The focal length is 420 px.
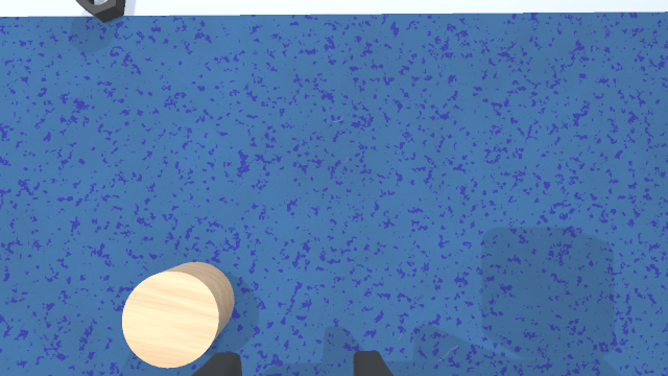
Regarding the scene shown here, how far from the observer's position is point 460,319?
0.184 metres

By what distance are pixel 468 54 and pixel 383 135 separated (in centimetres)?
5.4

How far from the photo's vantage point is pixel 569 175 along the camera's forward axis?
19.1cm

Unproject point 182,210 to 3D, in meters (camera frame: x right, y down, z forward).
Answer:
(-0.065, 0.010, 0.180)

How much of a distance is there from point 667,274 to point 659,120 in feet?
0.229

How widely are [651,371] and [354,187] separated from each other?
0.508 feet

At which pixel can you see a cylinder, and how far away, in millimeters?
(177, 313), 148 millimeters

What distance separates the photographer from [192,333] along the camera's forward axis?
147 mm

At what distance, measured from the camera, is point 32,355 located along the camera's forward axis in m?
0.173

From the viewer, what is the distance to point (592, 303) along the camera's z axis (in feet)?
0.616

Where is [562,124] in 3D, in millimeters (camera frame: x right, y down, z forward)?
(104, -29, 192)

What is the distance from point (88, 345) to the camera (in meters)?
0.174

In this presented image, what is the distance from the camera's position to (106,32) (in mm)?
183

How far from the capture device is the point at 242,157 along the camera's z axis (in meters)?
0.183
